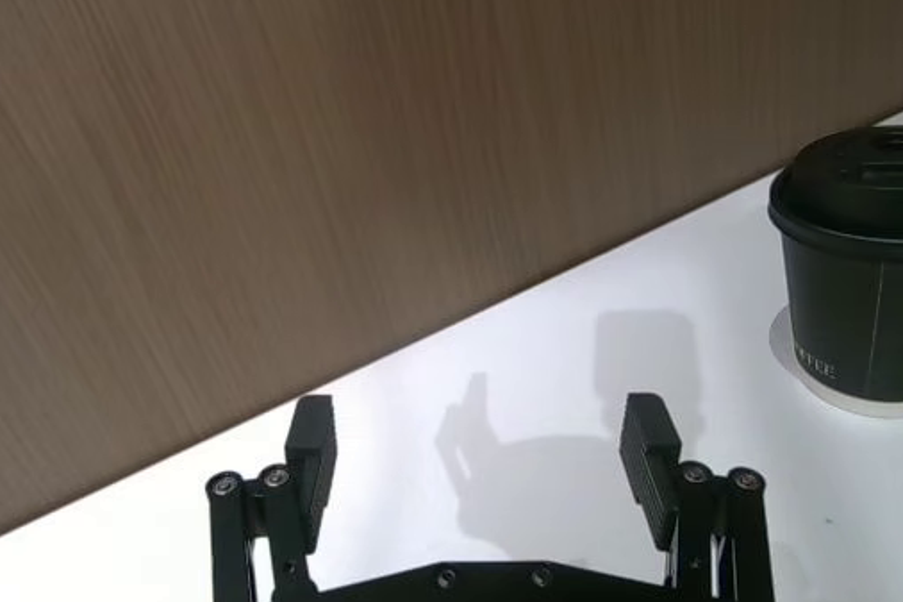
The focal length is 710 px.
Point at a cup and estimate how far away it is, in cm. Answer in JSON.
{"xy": [896, 220], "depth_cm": 24.8}
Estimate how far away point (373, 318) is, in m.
0.414
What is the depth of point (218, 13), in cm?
31.3
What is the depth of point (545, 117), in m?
0.415
